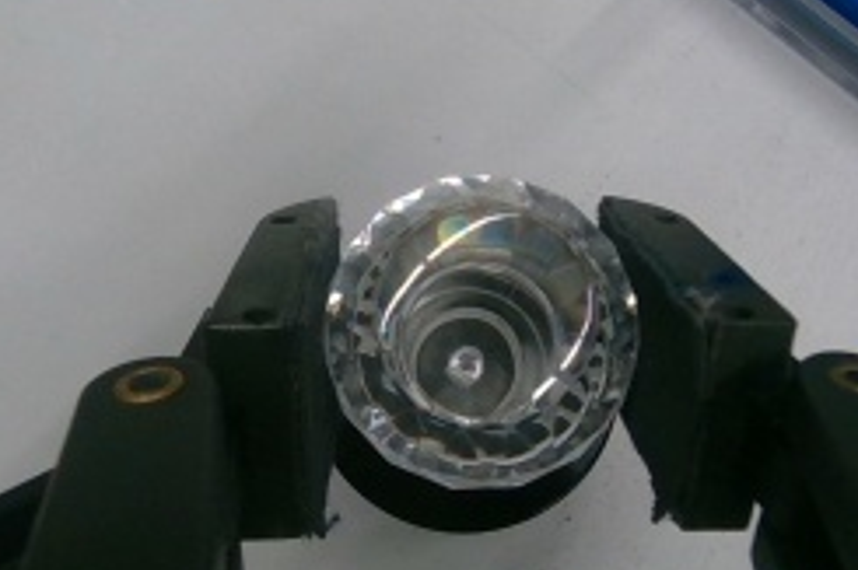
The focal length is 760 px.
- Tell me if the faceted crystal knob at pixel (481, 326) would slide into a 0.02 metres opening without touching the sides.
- no
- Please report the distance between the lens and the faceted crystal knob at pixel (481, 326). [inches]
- 3.6 inches
